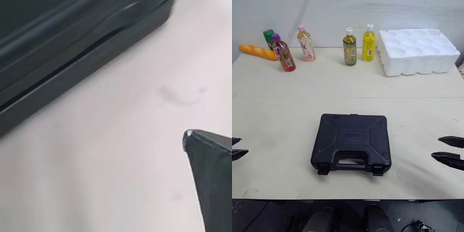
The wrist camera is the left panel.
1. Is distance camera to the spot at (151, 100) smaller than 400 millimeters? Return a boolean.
true
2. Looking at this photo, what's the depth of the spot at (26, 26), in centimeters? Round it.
20 centimeters
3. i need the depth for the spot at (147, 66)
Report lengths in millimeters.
257 millimeters
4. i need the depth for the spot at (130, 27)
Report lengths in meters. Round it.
0.24 meters
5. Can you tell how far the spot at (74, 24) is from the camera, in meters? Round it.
0.21 meters
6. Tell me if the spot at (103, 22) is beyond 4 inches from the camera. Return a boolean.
true
